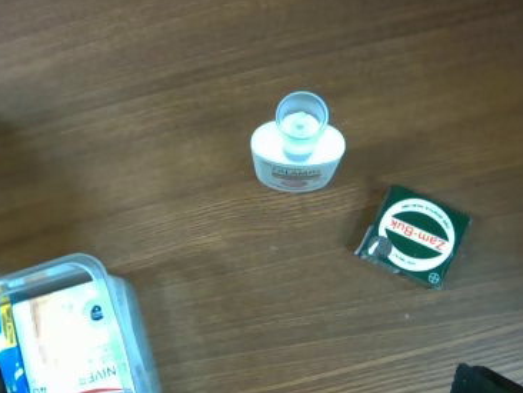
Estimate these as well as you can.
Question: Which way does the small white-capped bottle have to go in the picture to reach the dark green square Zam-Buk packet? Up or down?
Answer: down

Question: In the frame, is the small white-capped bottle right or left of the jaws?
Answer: right

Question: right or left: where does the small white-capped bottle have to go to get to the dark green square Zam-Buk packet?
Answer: right

